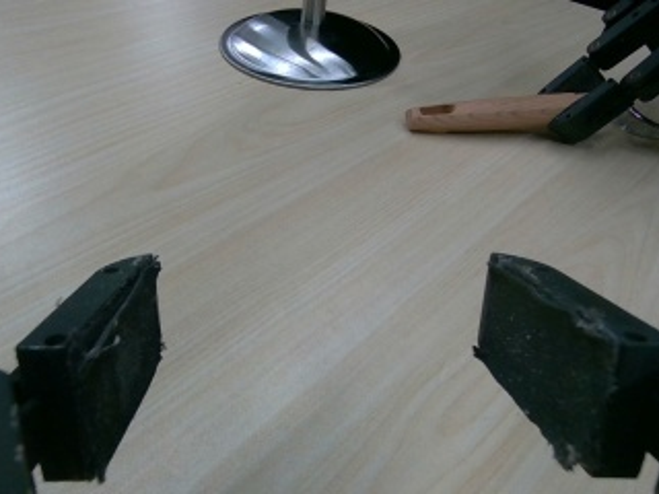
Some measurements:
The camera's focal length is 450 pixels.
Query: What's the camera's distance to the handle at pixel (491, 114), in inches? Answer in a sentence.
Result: The distance between the lens and the handle at pixel (491, 114) is 11.7 inches.
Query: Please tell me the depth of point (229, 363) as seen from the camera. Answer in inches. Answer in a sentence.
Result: The distance from the camera to point (229, 363) is 6.6 inches.
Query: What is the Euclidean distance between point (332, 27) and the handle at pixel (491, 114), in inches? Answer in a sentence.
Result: The Euclidean distance from point (332, 27) to the handle at pixel (491, 114) measures 6.2 inches.
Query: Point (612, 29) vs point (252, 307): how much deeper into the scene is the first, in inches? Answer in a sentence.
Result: From the viewpoint, point (612, 29) is farther than point (252, 307) by approximately 4.6 inches.
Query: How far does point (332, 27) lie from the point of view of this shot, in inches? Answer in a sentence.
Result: The depth of point (332, 27) is 14.5 inches.
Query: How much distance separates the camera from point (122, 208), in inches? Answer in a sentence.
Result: Point (122, 208) appears at a camera distance of 8.5 inches.
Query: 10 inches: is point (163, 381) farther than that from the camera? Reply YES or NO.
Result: NO
